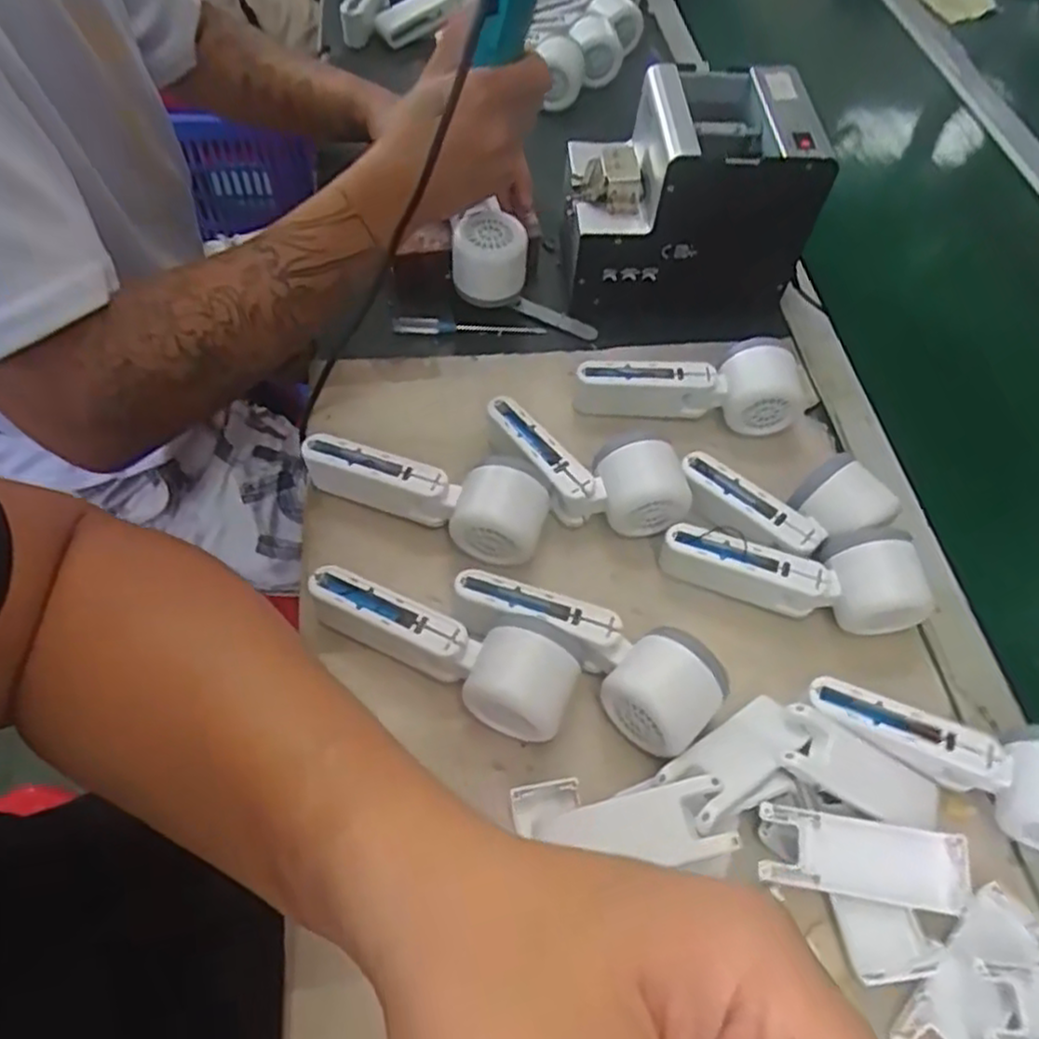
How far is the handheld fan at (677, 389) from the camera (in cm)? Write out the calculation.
Endpoints: (575, 409), (803, 382)
Actual size ≈ 17.3 cm
Size in pixels = √((803 - 575)² + (409 - 382)²) = 230 px
Focal length ≈ 740 px
Depth = focal length · actual size / size in pixels = 740 · 17.3 / 230 = 55.7 cm
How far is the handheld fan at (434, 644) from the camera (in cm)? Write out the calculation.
Endpoints: (308, 591), (573, 690)
Actual size ≈ 16.6 cm
Size in pixels = √((573 - 308)² + (690 - 591)²) = 283 px
Depth = focal length · actual size / size in pixels = 740 · 16.6 / 283 = 43.4 cm
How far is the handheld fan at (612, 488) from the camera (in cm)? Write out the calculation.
Endpoints: (497, 439), (691, 494)
Actual size ≈ 13.9 cm
Size in pixels = √((691 - 497)² + (494 - 439)²) = 202 px
Depth = focal length · actual size / size in pixels = 740 · 13.9 / 202 = 50.9 cm
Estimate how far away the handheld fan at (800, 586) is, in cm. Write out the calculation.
Endpoints: (663, 571), (928, 586)
Actual size ≈ 17.1 cm
Size in pixels = √((928 - 663)² + (586 - 571)²) = 265 px
Depth = focal length · actual size / size in pixels = 740 · 17.1 / 265 = 47.8 cm
